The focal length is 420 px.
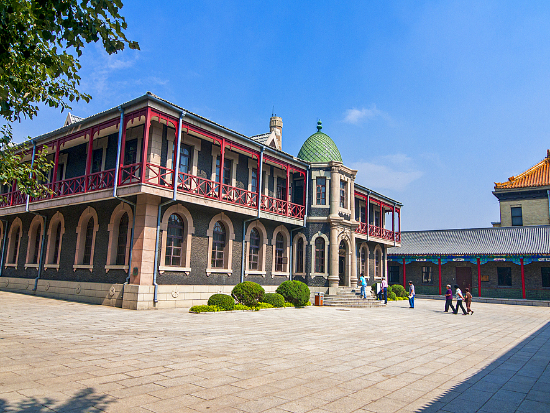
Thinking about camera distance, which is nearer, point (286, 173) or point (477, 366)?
point (477, 366)

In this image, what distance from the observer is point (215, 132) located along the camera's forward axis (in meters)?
19.3

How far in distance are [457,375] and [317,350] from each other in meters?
2.96

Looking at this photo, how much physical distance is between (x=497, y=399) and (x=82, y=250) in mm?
18823

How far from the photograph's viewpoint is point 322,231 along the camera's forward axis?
25.6 m

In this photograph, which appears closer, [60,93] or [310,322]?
[60,93]

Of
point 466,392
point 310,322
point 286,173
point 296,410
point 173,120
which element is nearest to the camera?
point 296,410

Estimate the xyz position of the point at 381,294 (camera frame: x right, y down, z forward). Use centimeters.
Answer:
(724, 596, 2852)

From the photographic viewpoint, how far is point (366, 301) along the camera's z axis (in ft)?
80.3

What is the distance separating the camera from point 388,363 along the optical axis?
814cm

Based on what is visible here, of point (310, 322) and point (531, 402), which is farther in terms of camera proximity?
point (310, 322)

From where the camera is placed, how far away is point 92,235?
19.8m

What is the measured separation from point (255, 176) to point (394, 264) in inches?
888

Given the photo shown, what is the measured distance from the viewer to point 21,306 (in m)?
15.6

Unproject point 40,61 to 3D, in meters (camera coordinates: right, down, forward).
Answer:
(-3.20, -1.99, 5.80)

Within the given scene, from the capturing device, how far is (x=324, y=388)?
20.2 feet

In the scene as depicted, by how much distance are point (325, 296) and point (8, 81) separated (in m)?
21.0

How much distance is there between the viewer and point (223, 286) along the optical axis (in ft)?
66.2

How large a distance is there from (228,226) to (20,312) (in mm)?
9647

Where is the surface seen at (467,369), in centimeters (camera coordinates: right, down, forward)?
(362, 305, 790)

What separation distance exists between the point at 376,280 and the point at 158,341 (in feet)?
86.5

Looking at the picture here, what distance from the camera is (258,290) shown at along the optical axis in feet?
61.5

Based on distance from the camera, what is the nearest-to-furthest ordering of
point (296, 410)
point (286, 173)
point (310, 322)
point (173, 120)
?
point (296, 410) < point (310, 322) < point (173, 120) < point (286, 173)
